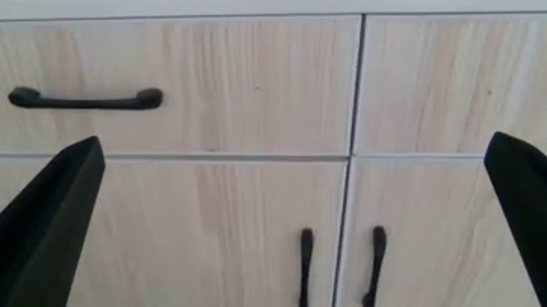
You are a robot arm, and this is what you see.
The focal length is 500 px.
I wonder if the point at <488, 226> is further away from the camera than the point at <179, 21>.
yep
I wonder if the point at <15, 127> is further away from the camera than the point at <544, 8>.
yep
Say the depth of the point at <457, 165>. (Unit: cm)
44
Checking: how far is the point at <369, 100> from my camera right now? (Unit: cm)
40
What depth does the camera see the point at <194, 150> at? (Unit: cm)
43
